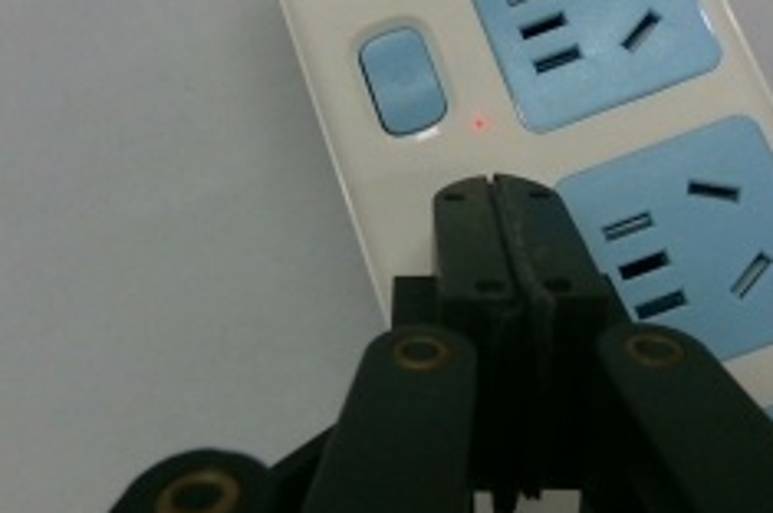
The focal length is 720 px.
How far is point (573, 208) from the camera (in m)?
0.113
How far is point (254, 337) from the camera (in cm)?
14.3
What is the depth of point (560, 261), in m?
0.079
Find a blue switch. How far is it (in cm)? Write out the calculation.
Position in the image: (402, 80)
Edge pixels: (386, 31), (419, 131)
Span in pixels = √((419 - 386)² + (131 - 31)²) = 105 px
True span ≈ 1.9 cm
Depth = focal length · true span / span in pixels = 720 · 1.9 / 105 = 13.0 cm
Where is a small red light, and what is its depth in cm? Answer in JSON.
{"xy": [478, 126], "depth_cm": 11.7}
